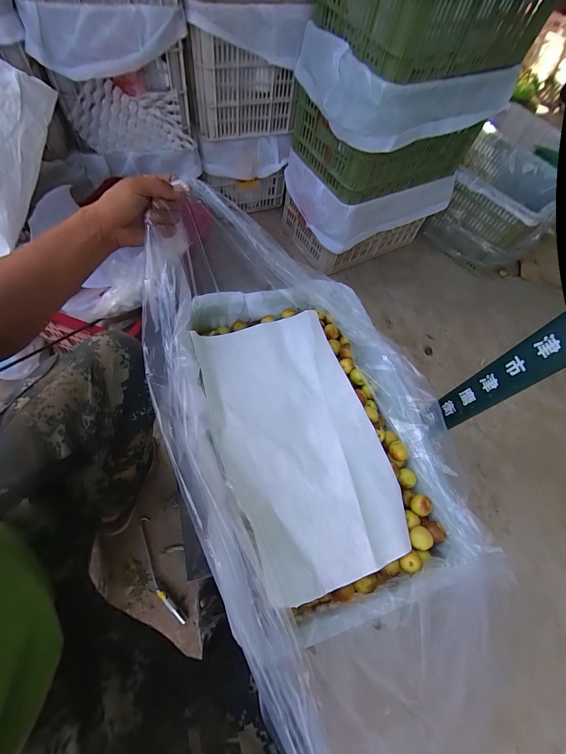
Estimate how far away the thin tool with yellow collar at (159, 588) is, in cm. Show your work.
Edge pixels: (140, 525), (185, 623)
Physical span: about 27.1 cm
Span in pixels = sqrt((185 - 140)^2 + (623 - 525)^2) = 108 px
Focal length: about 320 px
Depth = focal length * physical span / span in pixels = 320 * 27.1 / 108 = 80.3 cm
